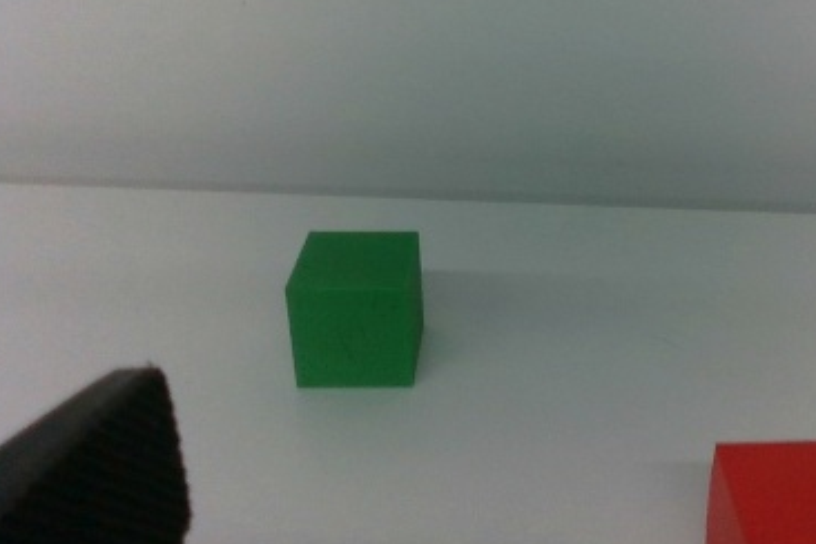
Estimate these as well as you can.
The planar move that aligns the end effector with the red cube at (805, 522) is 71 millimeters to the right and 120 millimeters down.
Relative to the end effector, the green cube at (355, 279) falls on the left.
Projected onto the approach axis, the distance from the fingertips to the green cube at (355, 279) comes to 275 millimeters.
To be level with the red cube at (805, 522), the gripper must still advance 141 millimeters.
